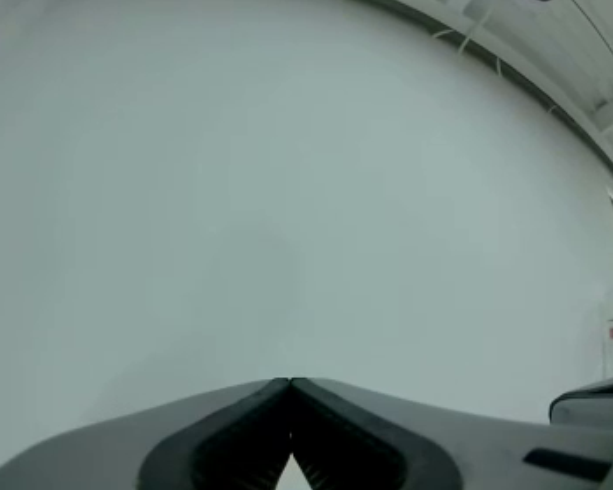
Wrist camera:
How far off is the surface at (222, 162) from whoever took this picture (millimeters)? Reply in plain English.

It's 577 mm away.

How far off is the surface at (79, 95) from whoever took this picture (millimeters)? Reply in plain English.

It's 506 mm away.

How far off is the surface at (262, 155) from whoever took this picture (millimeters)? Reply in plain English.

It's 617 mm away.

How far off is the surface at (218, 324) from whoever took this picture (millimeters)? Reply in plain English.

It's 469 mm away.

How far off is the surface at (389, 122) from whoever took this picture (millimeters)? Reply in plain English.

It's 808 mm away.

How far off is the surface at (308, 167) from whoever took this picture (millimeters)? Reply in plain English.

It's 647 mm away.

